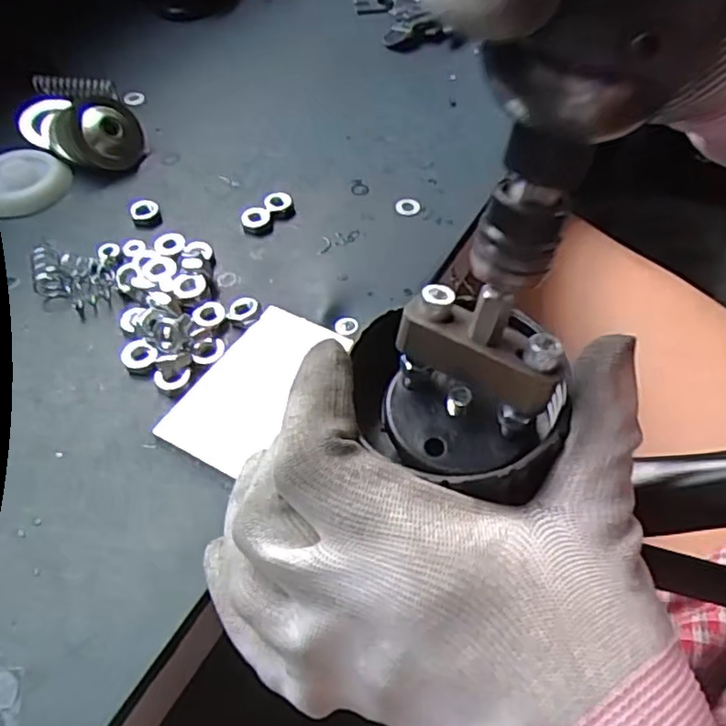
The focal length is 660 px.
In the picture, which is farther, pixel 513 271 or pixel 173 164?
pixel 173 164

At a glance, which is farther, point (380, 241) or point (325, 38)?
point (325, 38)

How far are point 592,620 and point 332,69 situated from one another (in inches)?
14.87

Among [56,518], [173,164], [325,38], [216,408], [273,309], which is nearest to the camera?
[56,518]

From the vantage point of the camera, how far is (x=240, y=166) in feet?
1.165

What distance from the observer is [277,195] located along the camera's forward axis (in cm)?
32.9

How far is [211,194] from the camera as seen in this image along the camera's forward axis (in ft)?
1.125

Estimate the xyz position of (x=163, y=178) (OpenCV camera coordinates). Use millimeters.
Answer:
(-106, -98, 348)

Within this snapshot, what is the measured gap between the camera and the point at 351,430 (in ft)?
0.554

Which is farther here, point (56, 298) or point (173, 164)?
point (173, 164)

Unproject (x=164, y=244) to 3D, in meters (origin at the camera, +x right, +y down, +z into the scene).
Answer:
(-0.094, -0.056, 0.309)

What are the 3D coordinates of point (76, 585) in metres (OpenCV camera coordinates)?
(-0.094, 0.073, 0.214)

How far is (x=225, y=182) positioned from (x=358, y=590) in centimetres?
25.3

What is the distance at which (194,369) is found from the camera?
0.862ft

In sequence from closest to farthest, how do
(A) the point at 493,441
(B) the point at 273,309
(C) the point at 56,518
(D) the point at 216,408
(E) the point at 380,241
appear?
(A) the point at 493,441 < (C) the point at 56,518 < (D) the point at 216,408 < (B) the point at 273,309 < (E) the point at 380,241

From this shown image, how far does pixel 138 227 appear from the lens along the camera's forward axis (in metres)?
0.323

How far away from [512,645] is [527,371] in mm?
65

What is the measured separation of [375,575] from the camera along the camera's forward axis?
15.4 cm

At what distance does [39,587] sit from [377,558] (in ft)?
0.417

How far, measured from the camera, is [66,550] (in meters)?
0.221

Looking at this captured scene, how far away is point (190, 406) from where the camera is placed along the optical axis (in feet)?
0.831

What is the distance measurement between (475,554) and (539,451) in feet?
0.106

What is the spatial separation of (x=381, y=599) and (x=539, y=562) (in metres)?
0.039
